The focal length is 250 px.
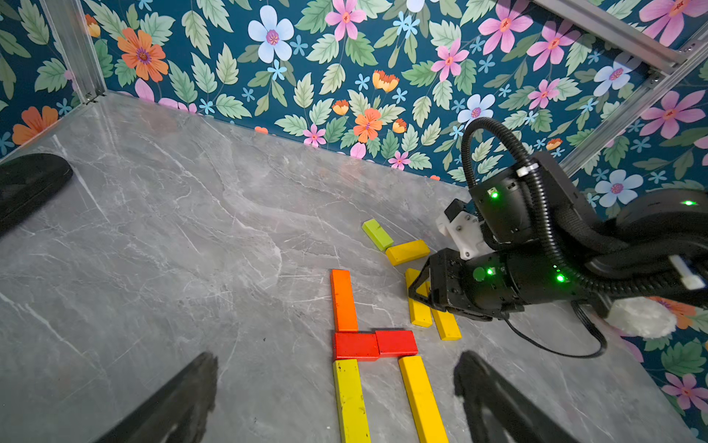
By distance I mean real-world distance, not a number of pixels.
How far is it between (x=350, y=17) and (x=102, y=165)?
0.494 metres

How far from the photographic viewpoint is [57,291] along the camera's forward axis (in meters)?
0.254

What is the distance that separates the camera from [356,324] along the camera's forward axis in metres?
0.342

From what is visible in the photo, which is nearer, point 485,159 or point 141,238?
point 141,238

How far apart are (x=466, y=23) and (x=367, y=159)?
1.099 ft

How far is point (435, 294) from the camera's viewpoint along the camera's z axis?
30.7cm

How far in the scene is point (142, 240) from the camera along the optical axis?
321 mm

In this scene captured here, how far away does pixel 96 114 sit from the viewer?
0.433 m

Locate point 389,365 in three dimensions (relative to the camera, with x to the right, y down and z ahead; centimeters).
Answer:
(4.7, 18.2, 33.7)

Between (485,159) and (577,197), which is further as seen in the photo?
(485,159)

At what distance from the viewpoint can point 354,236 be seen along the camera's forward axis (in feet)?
1.524

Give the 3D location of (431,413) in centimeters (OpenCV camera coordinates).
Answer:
(9.4, 21.8, 30.5)

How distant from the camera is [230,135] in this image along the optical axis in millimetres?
529

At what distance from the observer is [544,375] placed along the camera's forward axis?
0.421 metres

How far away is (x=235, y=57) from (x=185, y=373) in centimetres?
58.7

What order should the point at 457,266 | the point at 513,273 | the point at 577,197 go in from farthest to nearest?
the point at 457,266, the point at 513,273, the point at 577,197

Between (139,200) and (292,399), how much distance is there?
1.118 feet

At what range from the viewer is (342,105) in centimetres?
58.4

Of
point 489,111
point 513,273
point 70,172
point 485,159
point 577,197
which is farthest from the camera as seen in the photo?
point 485,159

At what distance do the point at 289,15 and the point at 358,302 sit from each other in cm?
50.7

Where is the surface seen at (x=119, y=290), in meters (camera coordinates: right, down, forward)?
(-0.276, 0.075, 0.276)

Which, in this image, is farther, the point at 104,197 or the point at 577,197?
the point at 104,197

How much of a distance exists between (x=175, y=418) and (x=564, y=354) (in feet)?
1.995
